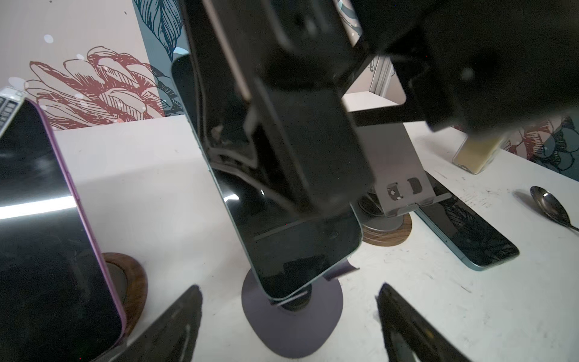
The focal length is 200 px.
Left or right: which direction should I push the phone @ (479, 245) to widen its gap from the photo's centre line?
right

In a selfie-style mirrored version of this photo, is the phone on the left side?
yes

